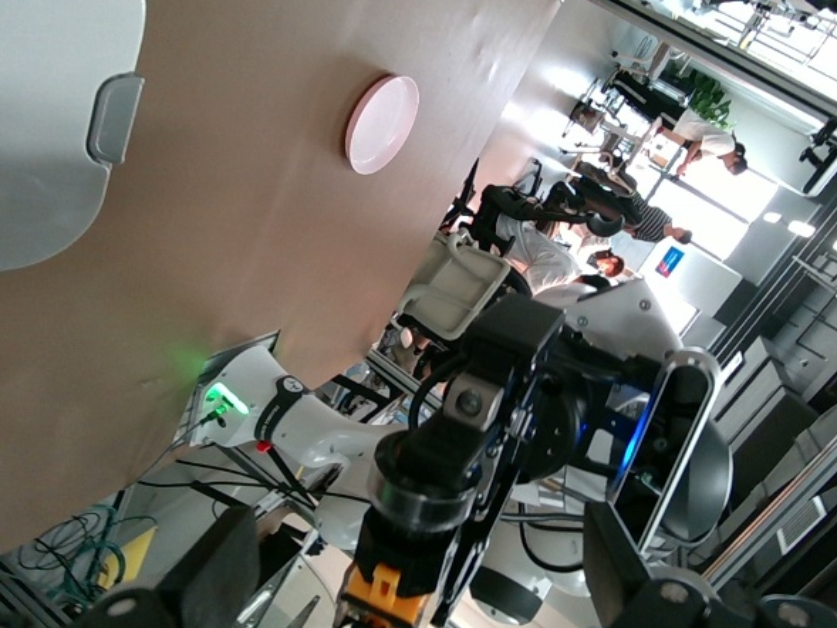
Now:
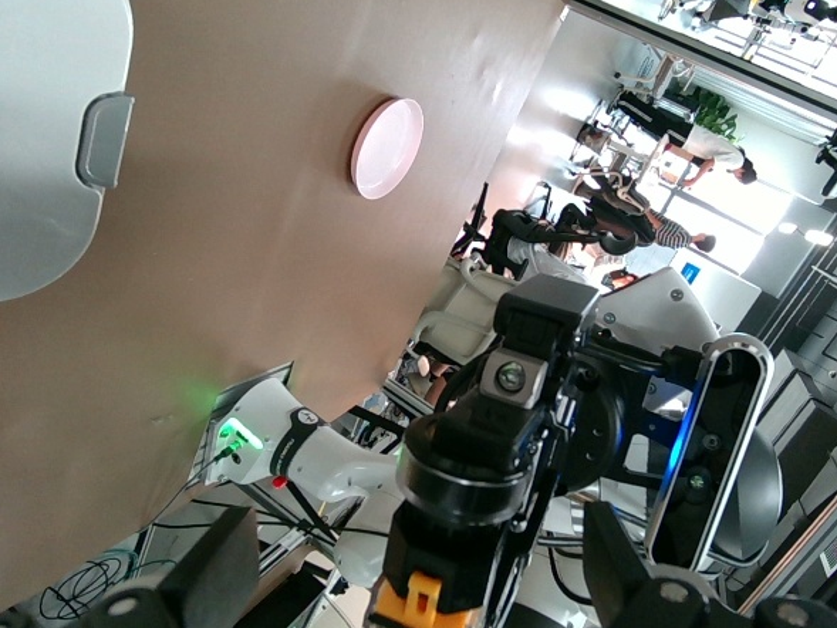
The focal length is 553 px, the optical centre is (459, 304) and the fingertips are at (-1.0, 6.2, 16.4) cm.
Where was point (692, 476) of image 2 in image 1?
[642, 473]
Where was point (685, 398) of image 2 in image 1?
[644, 401]
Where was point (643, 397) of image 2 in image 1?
[607, 395]
